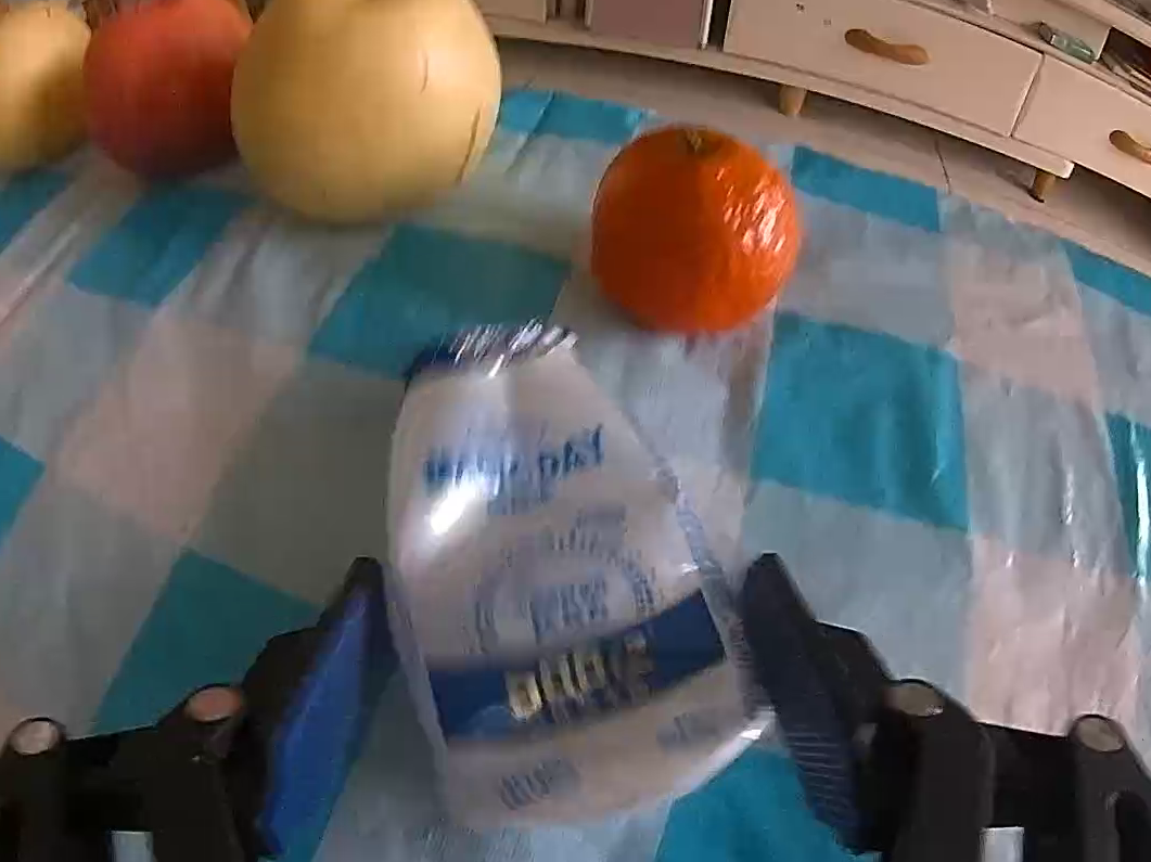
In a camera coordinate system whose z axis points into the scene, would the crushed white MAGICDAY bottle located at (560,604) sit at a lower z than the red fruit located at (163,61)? Yes.
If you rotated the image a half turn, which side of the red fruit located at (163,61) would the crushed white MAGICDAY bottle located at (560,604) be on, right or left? Left.
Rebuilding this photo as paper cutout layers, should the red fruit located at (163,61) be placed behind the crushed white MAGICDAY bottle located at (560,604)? Yes.
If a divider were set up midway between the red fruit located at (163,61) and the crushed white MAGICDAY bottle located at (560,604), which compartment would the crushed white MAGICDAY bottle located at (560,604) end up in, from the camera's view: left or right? Right.
